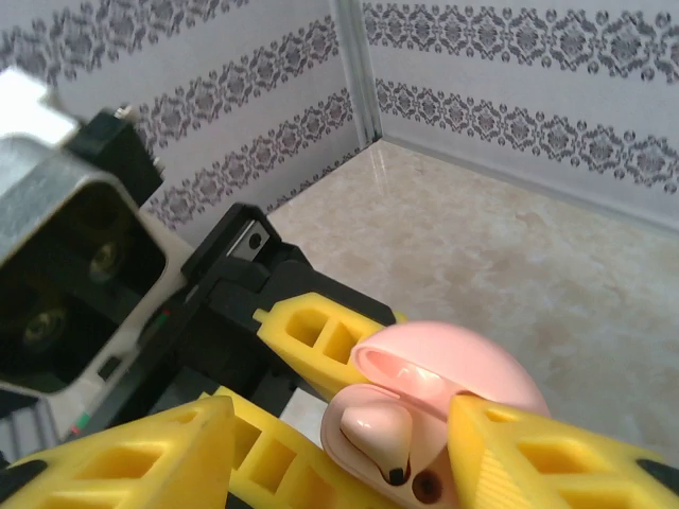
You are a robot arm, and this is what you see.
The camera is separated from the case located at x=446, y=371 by 8.8 cm.
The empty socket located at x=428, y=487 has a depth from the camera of 9.2 cm.
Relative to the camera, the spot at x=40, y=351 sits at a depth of 8.8 cm.
